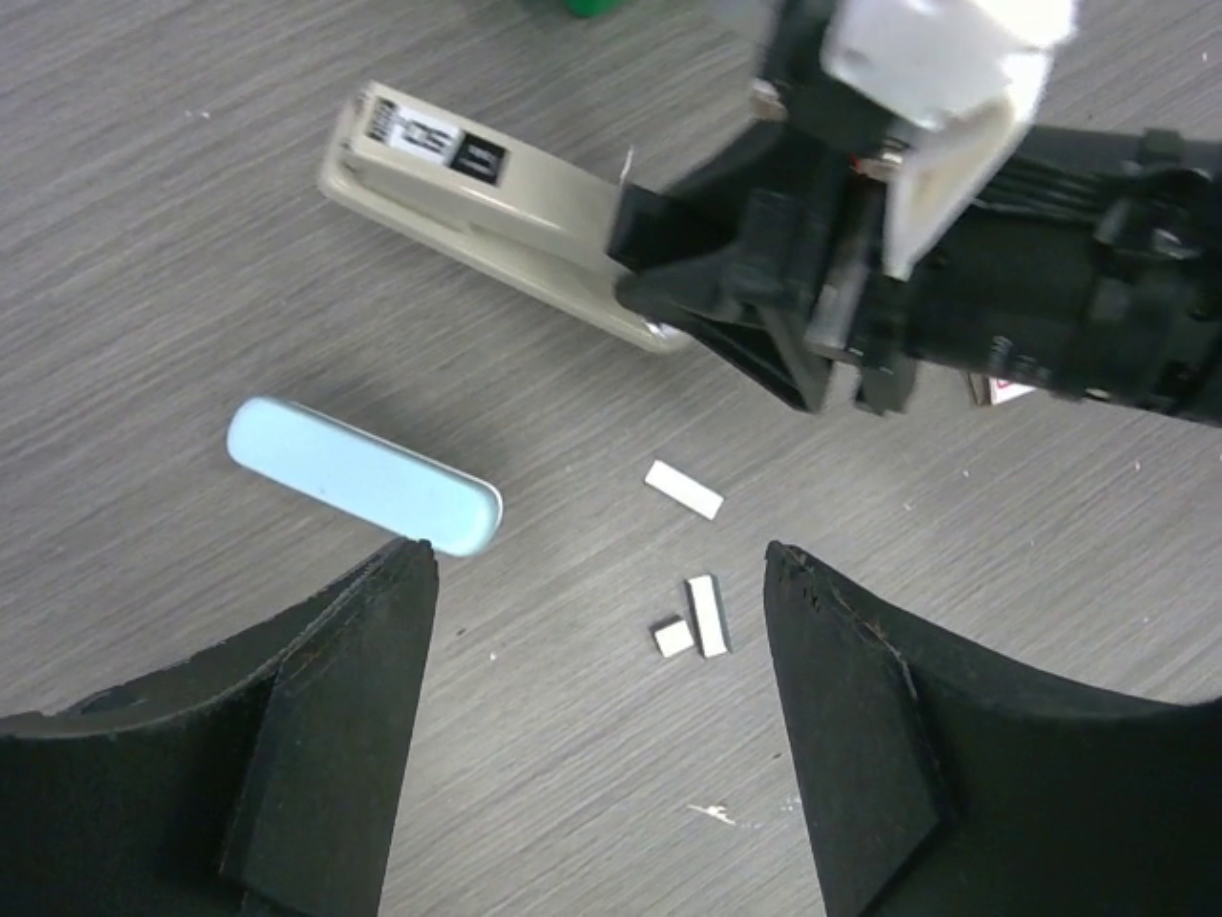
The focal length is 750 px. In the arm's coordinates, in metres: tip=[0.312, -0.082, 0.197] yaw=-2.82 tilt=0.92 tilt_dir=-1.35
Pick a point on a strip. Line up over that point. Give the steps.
Strip: pixel (663, 478)
Spot straight below the gripper: (545, 517)
Gap right in the image ≈ 0.052 m
Gap up in the image ≈ 0.016 m
Image right, in the arm's axes = (cos(yaw), sin(yaw)) = (cos(-2.82), sin(-2.82)) = (-0.949, -0.316)
Image up, in the arm's axes = (-sin(yaw), cos(yaw)) = (0.316, -0.949)
Move = gap right × image right + gap up × image up = 0.052 × (-0.949, -0.316) + 0.016 × (0.316, -0.949) = (-0.044, -0.032) m
Target = tip + move = (0.312, -0.082) + (-0.044, -0.032) = (0.268, -0.114) m
Length of the move = √((-0.044)² + (-0.032)²) = 0.054 m
Lined up before the move (within 0.02 m)? 0.054 ≥ 0.02, so no
